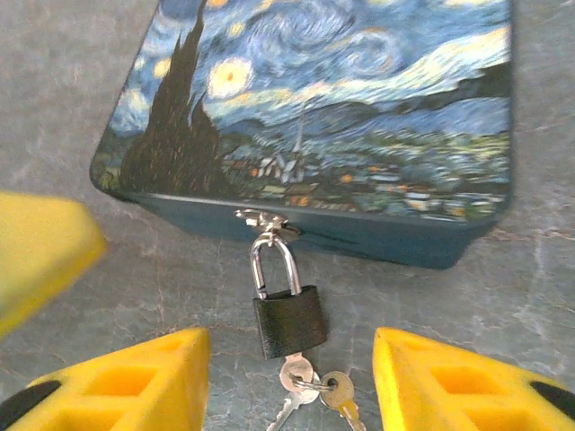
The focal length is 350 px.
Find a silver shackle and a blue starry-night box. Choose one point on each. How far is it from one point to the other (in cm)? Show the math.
Silver shackle: pixel (274, 260), depth ≈ 20.1 cm
Blue starry-night box: pixel (314, 118), depth ≈ 13.8 cm
Gap in the image plane ≈ 6.7 cm
Depth gap = 20.1 − 13.8 = 6.3 cm
Straight-line distance = √(gap in the image plane² + depth gap²) = √(6.7² + 6.3²) = 9.2 cm
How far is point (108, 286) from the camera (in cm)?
22.5
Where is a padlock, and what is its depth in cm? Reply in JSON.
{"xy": [289, 320], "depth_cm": 16.4}
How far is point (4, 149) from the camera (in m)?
0.304
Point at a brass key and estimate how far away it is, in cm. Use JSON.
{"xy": [334, 391], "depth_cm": 16.8}
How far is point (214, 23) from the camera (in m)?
0.174
